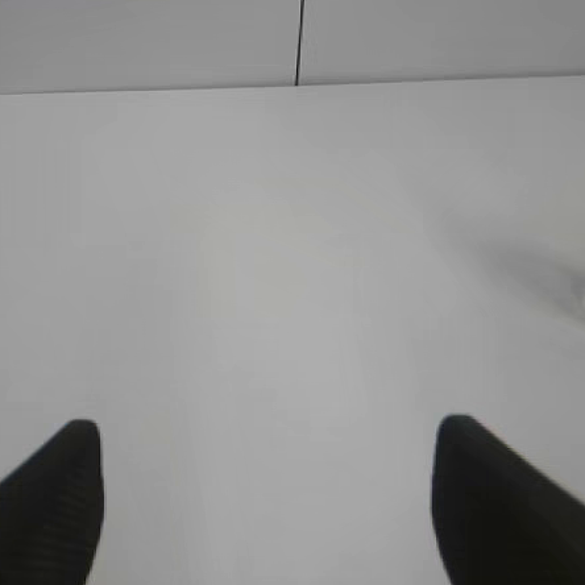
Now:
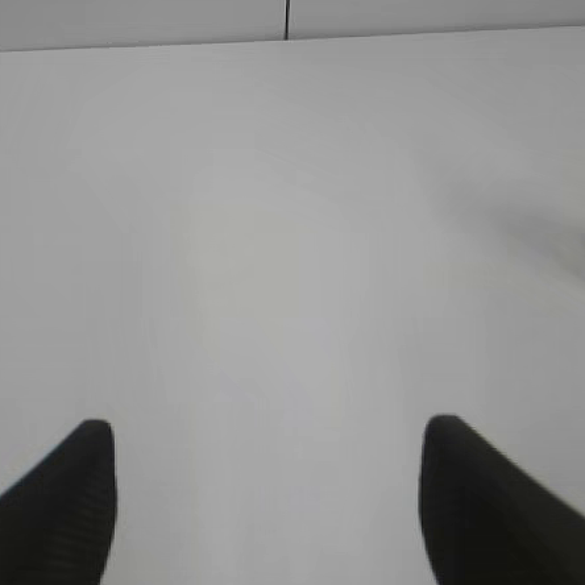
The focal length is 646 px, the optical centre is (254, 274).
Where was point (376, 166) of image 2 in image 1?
[377, 203]
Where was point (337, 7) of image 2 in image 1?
[344, 56]
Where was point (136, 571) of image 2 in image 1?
[157, 562]
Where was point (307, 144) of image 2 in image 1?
[315, 182]
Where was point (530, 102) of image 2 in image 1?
[521, 146]
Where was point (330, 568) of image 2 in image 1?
[329, 563]
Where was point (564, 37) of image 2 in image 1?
[555, 85]
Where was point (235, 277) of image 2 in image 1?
[247, 303]
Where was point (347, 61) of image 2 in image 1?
[352, 105]
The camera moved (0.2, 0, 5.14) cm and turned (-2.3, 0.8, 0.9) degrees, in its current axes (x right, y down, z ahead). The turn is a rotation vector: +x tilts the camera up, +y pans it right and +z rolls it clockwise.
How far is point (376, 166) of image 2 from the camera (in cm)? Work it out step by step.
Match in image 1: (377, 203)
Lens distortion: small
Corrected for the turn = (377, 203) rotated by (2.3, -0.8, -0.9) degrees = (367, 175)
Disparity in x = 367 - 376 = -9 px, too small to triangulate
Estimated depth ≈ 57.6 cm
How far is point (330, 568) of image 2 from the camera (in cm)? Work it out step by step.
Match in image 1: (329, 563)
Lens distortion: small
Corrected for the turn = (329, 563) rotated by (2.3, -0.8, -0.9) degrees = (323, 531)
Disparity in y = 531 - 568 = -37 px
Pixels from centre = 531 - 274 = 257 px
Depth = (focal length * move down - pixels from centre * move ahead) / disparity = (646 * 0 - 257 * 5.14) / (-37) = (0 - 1320.98) / (-37) = -1320.98 / (-37) = 35.7 cm
